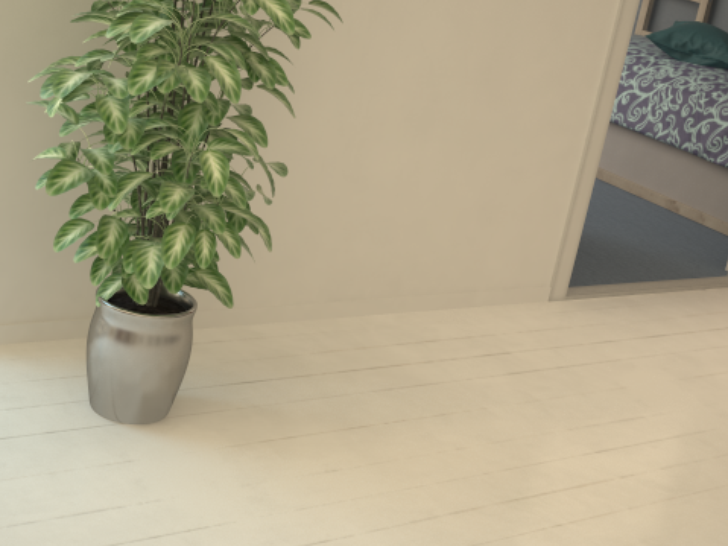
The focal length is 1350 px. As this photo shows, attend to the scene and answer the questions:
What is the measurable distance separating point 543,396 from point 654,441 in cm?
27

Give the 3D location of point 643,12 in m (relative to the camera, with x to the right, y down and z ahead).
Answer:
(1.30, -1.21, 6.15)

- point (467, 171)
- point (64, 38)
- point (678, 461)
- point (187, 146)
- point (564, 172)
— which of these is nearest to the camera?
point (187, 146)

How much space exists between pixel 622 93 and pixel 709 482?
270 centimetres

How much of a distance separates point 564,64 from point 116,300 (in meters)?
1.42

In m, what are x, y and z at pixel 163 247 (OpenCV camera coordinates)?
(-0.33, -0.04, 2.25)

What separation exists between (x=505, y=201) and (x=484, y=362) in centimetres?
50

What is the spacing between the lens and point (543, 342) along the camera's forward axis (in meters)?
3.34

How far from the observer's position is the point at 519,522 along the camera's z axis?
7.92 ft

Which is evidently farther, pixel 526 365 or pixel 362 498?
pixel 526 365

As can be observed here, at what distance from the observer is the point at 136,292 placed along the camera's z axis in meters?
2.39

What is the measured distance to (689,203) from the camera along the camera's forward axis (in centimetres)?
495

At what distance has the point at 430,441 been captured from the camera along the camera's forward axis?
8.75 ft

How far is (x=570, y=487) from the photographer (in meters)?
2.59

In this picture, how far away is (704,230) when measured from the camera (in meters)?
4.82

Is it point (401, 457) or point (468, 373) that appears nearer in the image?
point (401, 457)

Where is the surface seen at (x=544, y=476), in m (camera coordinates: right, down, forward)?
(0.35, 0.40, 2.61)

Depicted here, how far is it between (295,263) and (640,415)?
854 millimetres

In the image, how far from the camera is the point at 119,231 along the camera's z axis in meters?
2.32

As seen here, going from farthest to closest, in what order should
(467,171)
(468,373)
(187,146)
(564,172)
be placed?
(564,172) → (467,171) → (468,373) → (187,146)

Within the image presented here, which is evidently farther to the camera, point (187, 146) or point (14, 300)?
point (14, 300)

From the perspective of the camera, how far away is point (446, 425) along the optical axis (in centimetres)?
276

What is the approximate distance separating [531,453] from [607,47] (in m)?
1.25
